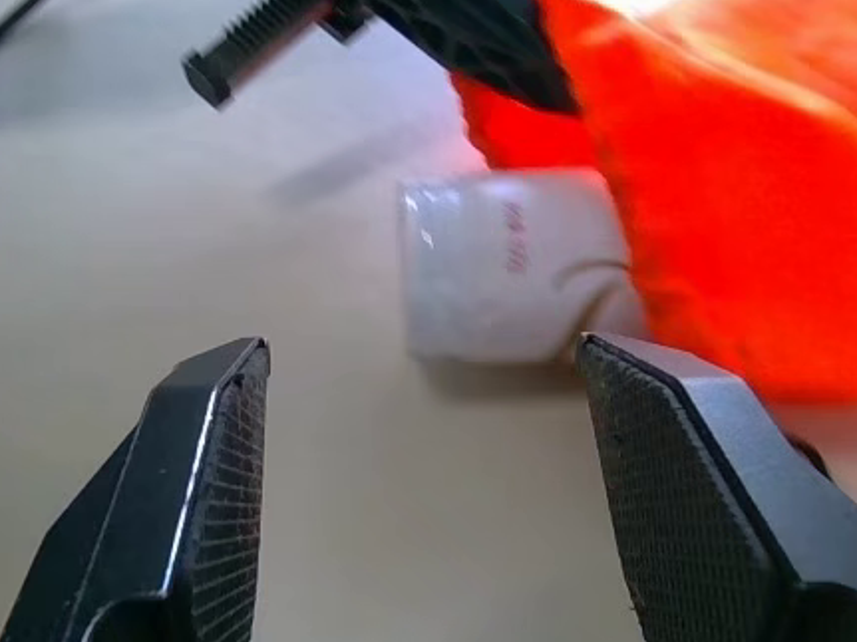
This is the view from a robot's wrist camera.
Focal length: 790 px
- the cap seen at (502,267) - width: 1.9 in.
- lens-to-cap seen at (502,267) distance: 6.8 in.
